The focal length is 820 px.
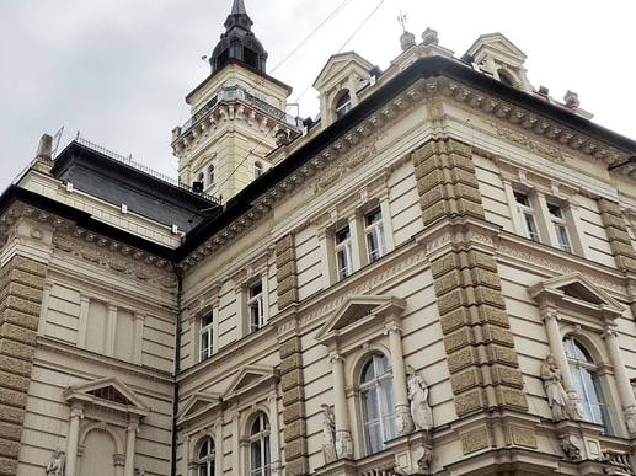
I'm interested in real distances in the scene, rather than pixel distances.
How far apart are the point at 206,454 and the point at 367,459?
920cm

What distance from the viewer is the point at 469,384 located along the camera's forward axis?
2032 cm

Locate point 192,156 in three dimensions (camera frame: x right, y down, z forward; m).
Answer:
(-8.41, -5.43, 54.41)

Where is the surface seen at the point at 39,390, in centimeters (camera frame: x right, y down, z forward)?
(-948, 521, 2781)

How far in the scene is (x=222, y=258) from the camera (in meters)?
32.1

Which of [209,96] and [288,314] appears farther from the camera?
[209,96]

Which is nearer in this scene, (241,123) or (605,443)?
(605,443)

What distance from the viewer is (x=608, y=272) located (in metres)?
25.4

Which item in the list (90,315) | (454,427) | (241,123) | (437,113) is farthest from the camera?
(241,123)

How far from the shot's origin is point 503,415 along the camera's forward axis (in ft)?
64.5

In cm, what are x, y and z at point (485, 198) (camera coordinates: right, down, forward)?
(468, -115, 2391)

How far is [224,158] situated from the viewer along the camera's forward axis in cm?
5108

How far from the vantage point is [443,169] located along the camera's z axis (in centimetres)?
2337

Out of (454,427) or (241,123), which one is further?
(241,123)

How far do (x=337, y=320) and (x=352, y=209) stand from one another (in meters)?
3.68

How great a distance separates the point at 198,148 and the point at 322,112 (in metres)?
26.4

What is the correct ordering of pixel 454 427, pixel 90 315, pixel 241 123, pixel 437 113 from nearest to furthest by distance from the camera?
pixel 454 427
pixel 437 113
pixel 90 315
pixel 241 123

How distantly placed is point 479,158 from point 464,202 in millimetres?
2346

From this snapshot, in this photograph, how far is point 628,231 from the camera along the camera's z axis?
2762cm

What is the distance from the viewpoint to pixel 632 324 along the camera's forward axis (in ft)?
81.7

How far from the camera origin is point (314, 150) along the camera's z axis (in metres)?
27.5

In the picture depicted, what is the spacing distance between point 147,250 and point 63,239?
3.69 m

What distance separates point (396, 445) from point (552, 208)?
31.3ft
